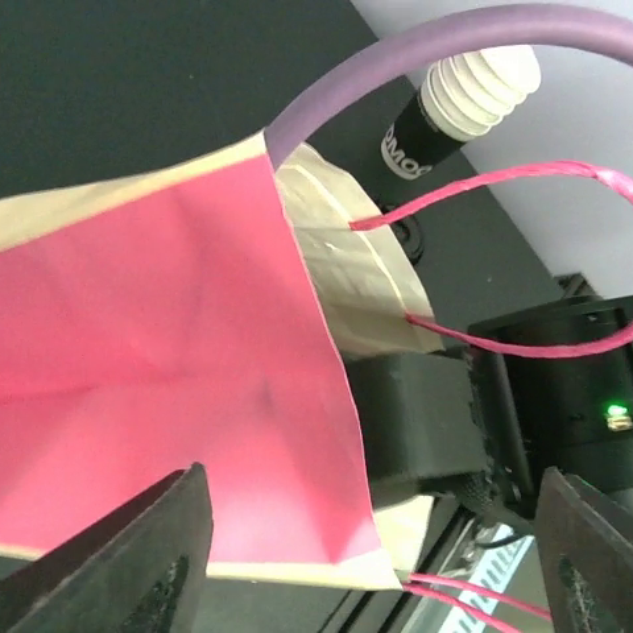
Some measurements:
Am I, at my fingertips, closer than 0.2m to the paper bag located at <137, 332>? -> yes
